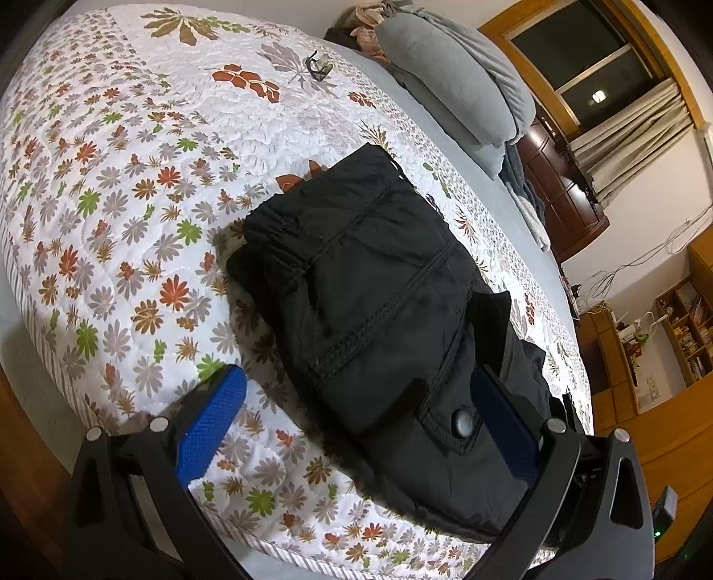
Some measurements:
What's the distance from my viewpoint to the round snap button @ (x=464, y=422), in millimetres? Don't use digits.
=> One hundred thirty-three millimetres.
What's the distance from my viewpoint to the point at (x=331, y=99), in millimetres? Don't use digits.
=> Three hundred thirty-six millimetres.
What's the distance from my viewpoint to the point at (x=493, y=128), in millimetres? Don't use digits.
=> Eight hundred twenty-six millimetres.
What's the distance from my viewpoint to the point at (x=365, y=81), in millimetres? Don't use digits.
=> Five hundred fifty-one millimetres.
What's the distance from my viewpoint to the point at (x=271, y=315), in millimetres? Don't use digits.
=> One hundred twenty-one millimetres.
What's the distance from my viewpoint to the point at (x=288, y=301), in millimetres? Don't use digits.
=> One hundred two millimetres.
